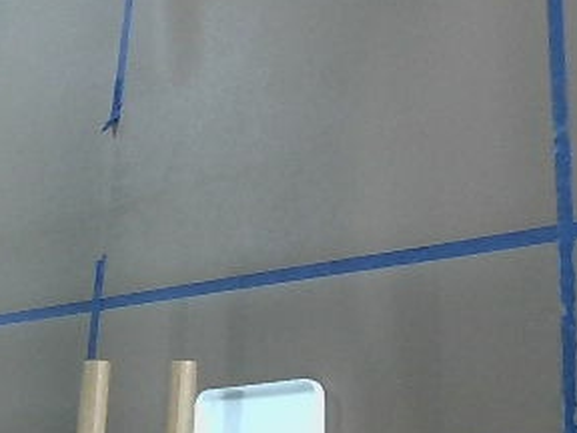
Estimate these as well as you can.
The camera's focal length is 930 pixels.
**So how far away from us is the spot at (x=255, y=41) in this picture? Roughly is fine.**
~724mm

**Work out how far the spot at (x=345, y=365) is from the camera's viewpoint. Roughly is fine.**
~587mm

**What's the depth of the spot at (x=123, y=365) in this frame? Roughly is fine.**
~722mm

**So how far is the spot at (x=345, y=365) from the spot at (x=255, y=41)? Roughly is fine.**
~275mm

**I want to know how far the spot at (x=465, y=161) is from the camera. Roughly is fine.**
~571mm

**Checking: how far is the spot at (x=533, y=71) from my camera right now? Roughly is fine.**
~557mm

**Tell me how far into the scene the spot at (x=269, y=425) sits, measured from the camera. Roughly is fine.**
~611mm

**Could you work out the distance between the spot at (x=123, y=365) and the spot at (x=533, y=71)? Roughly is fine.**
~381mm

